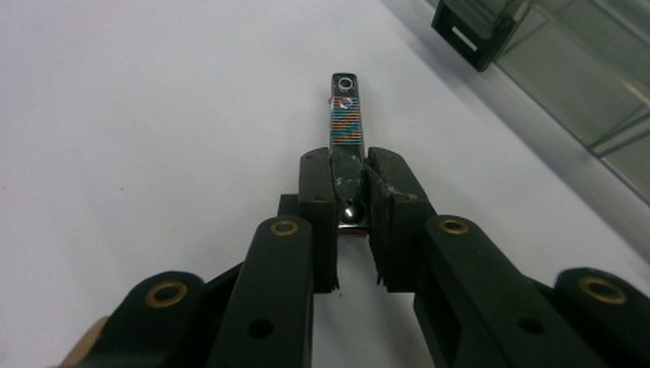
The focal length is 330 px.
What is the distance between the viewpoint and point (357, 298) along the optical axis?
0.108 metres

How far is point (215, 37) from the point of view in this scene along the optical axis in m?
0.142

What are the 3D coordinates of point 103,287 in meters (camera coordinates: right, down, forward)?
(-0.079, 0.037, 0.118)

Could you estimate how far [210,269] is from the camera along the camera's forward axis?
0.116 metres

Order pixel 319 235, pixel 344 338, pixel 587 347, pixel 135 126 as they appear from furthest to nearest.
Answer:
1. pixel 135 126
2. pixel 344 338
3. pixel 319 235
4. pixel 587 347

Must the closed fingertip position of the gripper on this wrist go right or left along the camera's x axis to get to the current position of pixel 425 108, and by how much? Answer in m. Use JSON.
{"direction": "right", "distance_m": 0.029}

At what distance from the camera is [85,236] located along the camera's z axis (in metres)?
0.124

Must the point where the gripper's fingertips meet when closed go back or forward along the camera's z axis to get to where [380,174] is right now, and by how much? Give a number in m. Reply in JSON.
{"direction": "back", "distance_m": 0.024}

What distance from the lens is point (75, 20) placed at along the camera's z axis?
0.497 feet

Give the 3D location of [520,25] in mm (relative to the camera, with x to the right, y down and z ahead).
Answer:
(59, -48, 100)

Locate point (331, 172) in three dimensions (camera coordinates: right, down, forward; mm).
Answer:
(2, -3, 95)

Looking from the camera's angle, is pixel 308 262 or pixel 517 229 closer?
pixel 308 262

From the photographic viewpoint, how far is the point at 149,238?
12.1 centimetres

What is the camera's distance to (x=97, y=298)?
4.62 inches

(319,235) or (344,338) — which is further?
(344,338)

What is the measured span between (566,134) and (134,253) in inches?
6.27

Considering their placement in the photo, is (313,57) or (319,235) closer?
(319,235)

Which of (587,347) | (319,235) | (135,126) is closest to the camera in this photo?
(587,347)

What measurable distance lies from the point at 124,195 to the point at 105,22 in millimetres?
84

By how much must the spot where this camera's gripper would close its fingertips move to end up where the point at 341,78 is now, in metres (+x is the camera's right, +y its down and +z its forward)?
(-0.003, -0.042, 0.002)

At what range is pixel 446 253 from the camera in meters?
0.065

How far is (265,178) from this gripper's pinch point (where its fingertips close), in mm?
33

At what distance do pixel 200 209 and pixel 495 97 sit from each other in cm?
11.6

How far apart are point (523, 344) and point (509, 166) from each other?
0.083 meters

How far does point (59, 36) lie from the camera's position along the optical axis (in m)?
0.150

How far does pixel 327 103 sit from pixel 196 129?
0.052m
